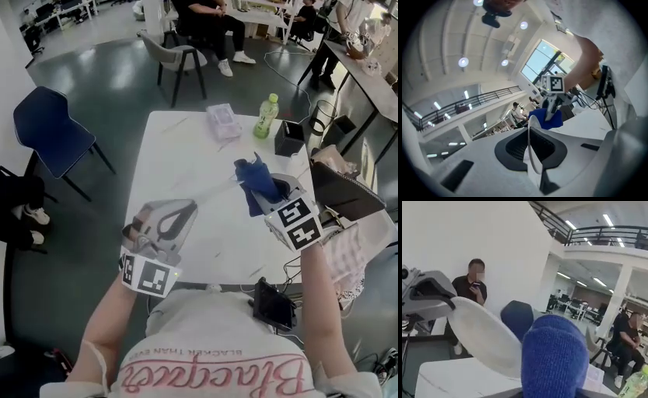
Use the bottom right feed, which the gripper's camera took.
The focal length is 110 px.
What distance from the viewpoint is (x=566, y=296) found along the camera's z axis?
5.724 metres

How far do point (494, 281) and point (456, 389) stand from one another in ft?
5.471

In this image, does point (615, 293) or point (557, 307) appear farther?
point (557, 307)

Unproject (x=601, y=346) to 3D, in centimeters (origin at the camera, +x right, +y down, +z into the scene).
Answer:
(114.7, 66.9, 136.2)

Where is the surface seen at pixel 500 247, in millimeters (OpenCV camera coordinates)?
(-374, -785, 1773)

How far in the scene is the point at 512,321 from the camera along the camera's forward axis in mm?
1437

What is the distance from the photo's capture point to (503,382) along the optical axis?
34.1cm

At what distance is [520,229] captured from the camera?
184.6 centimetres

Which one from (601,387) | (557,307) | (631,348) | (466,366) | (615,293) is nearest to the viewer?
(601,387)

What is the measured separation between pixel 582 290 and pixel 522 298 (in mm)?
4948

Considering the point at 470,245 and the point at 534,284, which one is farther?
the point at 534,284

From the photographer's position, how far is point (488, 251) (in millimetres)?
1692

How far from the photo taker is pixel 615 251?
245.9 cm

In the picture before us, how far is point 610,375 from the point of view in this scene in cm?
139.8

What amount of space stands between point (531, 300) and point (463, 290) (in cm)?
125.6

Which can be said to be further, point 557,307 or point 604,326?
point 557,307

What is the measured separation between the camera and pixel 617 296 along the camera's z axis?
233.0 cm

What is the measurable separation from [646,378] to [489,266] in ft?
6.411

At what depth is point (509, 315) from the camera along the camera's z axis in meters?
1.468

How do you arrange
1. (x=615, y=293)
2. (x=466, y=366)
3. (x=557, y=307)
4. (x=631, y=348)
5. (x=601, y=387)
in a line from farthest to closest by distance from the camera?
(x=557, y=307), (x=615, y=293), (x=631, y=348), (x=466, y=366), (x=601, y=387)

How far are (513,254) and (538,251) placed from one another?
50.2cm

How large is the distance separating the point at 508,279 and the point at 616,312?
2681 mm

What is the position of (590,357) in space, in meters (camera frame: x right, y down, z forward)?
(0.810, 0.702, 1.124)
